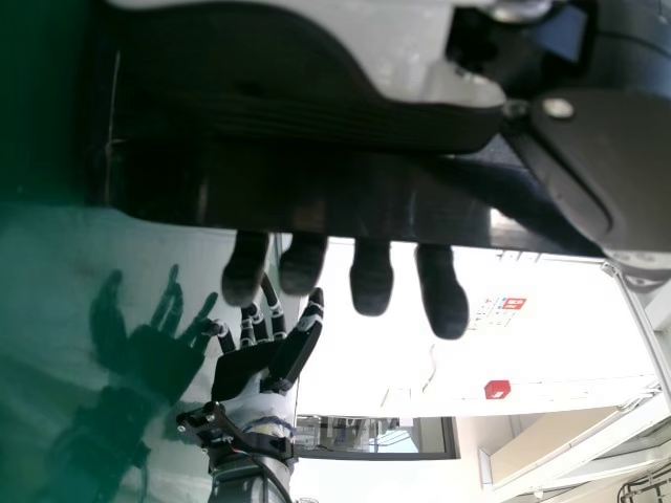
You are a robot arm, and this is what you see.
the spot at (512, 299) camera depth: 98.0cm
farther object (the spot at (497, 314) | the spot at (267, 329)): The spot at (497, 314)
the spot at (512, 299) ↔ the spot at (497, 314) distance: 6.6cm
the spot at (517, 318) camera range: 102.6cm
